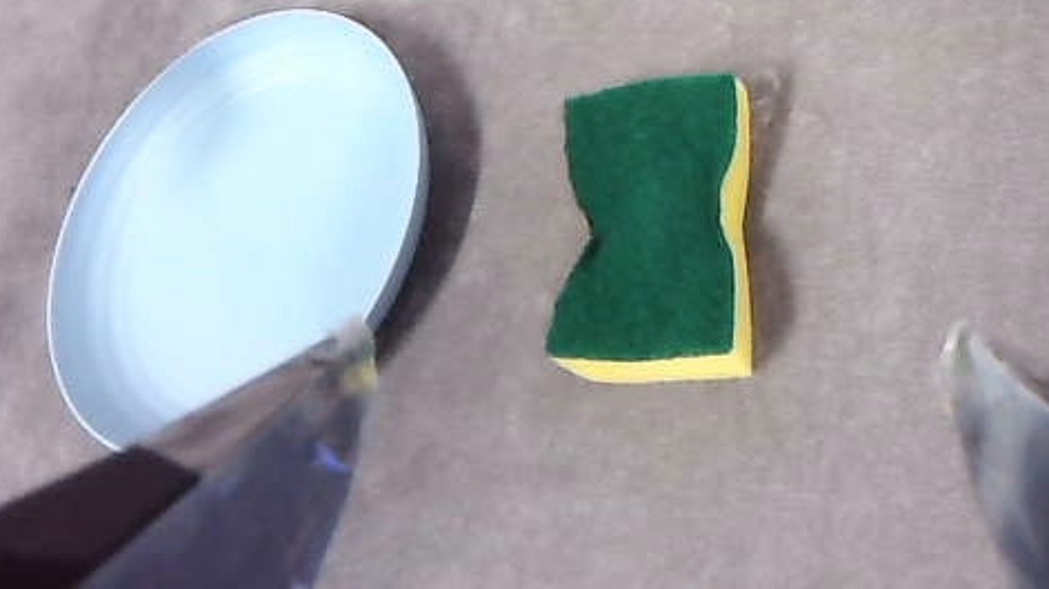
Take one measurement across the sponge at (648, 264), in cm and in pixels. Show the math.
Actual size ≈ 10.3 cm
Opposite edges: (648, 81), (648, 381)
Apparent size = 381 - 81 = 300 px
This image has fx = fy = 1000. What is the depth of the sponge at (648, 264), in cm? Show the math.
Depth = focal length × actual size / apparent size = 1000 × 10.3 / 300 = 34.3 cm
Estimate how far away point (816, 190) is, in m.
0.35
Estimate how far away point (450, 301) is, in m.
0.40
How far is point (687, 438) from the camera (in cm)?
33.7
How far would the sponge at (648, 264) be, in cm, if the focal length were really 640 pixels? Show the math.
Depth = focal length × actual size / apparent size = 640 × 10.3 / 300 = 22.0 cm
